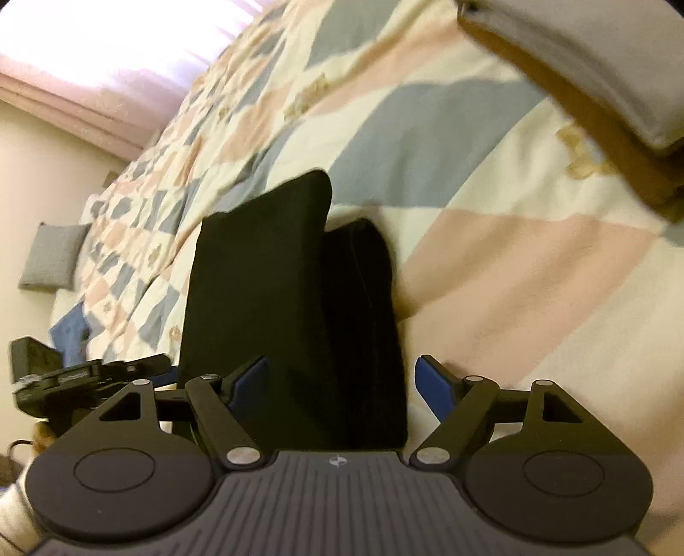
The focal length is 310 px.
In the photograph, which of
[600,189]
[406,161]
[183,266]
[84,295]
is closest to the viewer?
[600,189]

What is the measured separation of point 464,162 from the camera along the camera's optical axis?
18.7 cm

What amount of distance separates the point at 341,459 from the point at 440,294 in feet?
0.448

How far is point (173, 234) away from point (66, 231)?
144.4 centimetres

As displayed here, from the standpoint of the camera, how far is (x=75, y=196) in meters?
1.542

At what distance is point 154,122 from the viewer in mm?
1706

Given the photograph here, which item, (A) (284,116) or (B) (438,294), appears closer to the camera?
(B) (438,294)

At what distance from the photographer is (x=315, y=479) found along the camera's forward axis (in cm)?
5.1

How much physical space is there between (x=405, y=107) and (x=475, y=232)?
0.453 feet

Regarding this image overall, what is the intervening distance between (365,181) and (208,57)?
188.1 cm

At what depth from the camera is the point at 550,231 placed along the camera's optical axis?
0.465ft

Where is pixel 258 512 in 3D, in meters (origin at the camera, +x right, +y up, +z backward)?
(-0.013, -0.036, -0.042)

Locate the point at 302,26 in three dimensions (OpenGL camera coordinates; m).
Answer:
(-0.057, 0.421, -0.378)

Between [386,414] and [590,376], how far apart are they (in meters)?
0.101

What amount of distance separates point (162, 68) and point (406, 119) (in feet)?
6.481

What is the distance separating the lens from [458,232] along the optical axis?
17.9 centimetres

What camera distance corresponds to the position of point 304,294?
6.26 inches

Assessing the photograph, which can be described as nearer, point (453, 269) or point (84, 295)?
point (453, 269)

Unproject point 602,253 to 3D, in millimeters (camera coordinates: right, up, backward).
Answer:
(132, 18, -119)

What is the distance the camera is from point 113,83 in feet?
4.298

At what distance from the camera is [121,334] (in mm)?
721

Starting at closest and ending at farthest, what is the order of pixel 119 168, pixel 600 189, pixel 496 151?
pixel 600 189, pixel 496 151, pixel 119 168

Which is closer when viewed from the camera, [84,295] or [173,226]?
[173,226]
